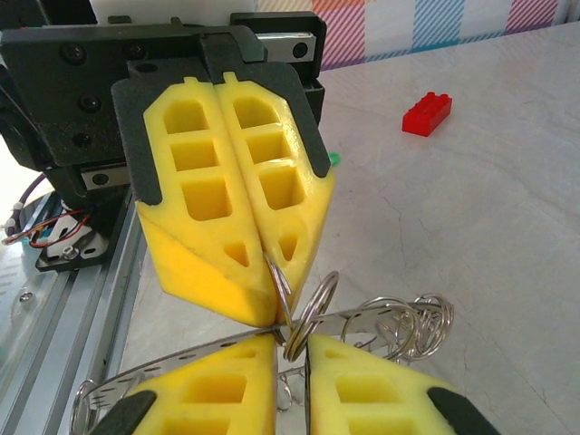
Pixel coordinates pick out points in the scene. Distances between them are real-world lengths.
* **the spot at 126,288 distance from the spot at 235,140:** 25.3 centimetres
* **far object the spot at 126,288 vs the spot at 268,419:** the spot at 126,288
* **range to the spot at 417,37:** 63.6 centimetres
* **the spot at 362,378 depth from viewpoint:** 7.0 centimetres
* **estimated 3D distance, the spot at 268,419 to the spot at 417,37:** 71.9 centimetres
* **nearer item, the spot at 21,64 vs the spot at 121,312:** the spot at 21,64
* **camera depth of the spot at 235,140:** 9.3 centimetres
